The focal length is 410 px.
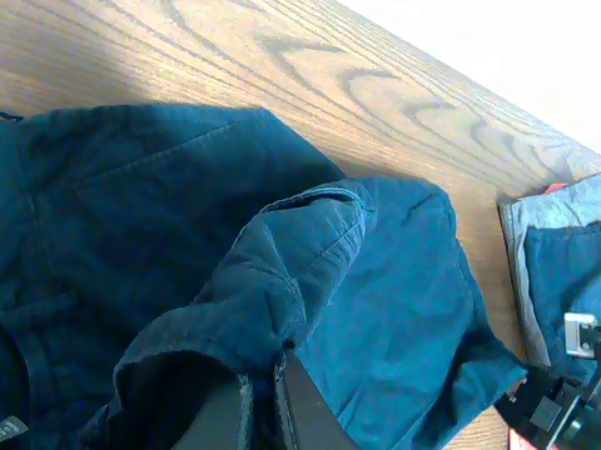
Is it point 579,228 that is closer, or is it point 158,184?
point 158,184

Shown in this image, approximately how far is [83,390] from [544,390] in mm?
391

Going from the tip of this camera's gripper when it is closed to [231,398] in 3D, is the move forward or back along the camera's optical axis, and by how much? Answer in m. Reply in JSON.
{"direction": "back", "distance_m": 0.026}

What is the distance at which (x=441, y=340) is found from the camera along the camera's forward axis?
1.447 ft

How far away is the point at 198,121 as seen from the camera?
331 mm

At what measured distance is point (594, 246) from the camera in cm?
64.2

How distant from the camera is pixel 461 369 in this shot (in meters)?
0.44

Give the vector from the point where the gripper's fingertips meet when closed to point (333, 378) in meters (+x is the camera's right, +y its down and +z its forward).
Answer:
(0.038, 0.100, 0.264)

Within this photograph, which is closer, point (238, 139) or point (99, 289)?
point (99, 289)

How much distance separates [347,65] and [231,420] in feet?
1.49

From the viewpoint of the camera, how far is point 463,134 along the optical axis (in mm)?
581

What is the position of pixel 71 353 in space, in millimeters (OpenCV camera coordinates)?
(-144, 81, 243)

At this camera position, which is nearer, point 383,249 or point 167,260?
point 167,260

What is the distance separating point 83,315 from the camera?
25.1 centimetres

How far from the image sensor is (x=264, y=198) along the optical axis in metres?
0.35

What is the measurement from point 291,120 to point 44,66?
0.21 meters

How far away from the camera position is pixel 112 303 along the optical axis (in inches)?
10.34

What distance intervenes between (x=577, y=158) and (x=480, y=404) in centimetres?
60.2

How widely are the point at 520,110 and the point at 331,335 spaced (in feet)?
1.83

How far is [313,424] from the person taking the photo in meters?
0.06

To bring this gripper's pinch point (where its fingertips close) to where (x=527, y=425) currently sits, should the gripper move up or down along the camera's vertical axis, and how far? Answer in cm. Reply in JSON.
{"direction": "down", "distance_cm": 15.0}

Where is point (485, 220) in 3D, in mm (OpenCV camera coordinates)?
(247, -6, 569)

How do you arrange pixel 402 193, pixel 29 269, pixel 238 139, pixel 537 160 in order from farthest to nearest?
pixel 537 160
pixel 402 193
pixel 238 139
pixel 29 269

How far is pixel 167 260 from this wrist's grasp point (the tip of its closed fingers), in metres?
0.22

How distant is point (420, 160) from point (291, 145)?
0.646 feet

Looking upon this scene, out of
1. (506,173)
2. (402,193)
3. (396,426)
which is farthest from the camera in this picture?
(506,173)

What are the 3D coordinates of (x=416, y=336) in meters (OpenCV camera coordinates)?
(0.116, 0.113, 0.422)
